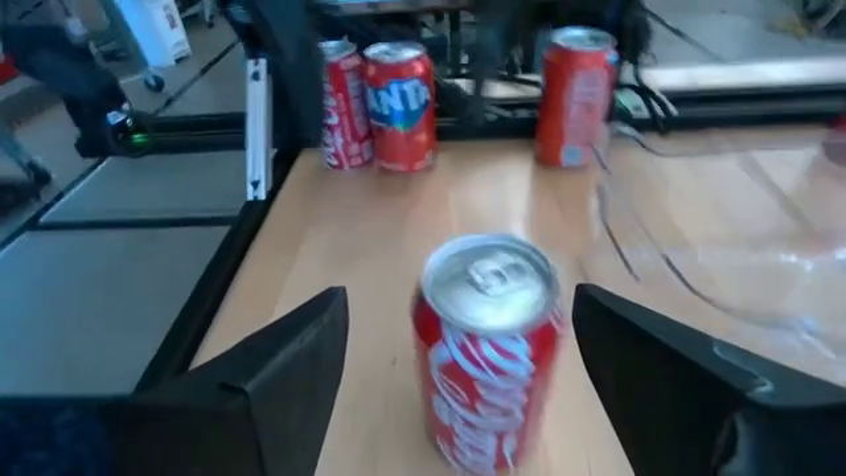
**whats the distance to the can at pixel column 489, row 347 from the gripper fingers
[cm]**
5 centimetres

